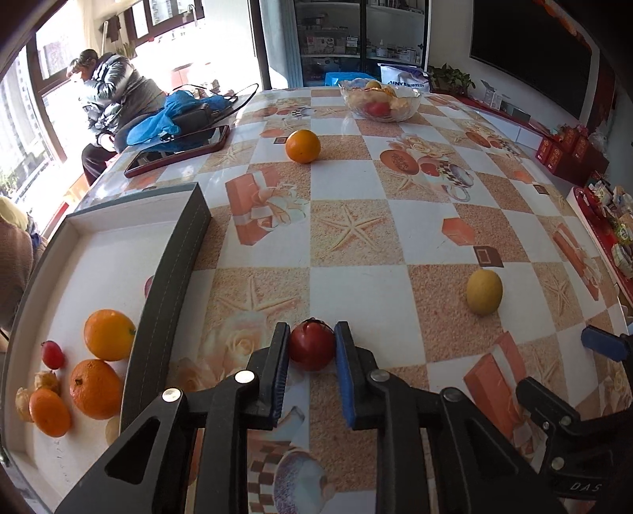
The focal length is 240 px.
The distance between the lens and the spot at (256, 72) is 102.3 cm.
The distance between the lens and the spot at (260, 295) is 14.2 cm.
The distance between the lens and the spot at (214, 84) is 83.3 cm.
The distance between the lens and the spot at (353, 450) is 9.1 cm.
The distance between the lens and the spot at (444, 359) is 11.3 cm.
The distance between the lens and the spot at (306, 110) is 32.5 cm.
